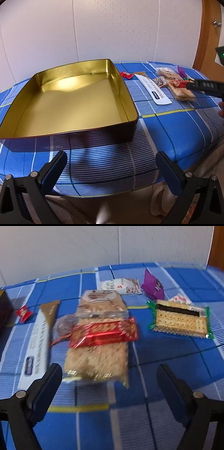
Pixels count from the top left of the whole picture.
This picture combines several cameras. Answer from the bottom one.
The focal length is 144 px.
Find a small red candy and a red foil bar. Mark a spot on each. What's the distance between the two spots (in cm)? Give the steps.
Small red candy: pixel (24, 314), depth ≈ 24.1 cm
Red foil bar: pixel (105, 335), depth ≈ 16.6 cm
Difference in the image plane ≈ 16.2 cm
Depth difference = 24.1 - 16.6 = 7.5 cm
Total distance = √(difference in the image plane² + depth difference²) = √(16.2² + 7.5²) = 17.9 cm
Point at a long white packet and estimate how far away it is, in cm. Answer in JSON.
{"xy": [39, 346], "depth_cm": 19.0}
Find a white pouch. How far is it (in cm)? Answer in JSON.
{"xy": [121, 285], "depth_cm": 28.5}
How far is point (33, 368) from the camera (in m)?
0.169
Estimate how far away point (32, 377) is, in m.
0.160
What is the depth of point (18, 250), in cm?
32.5
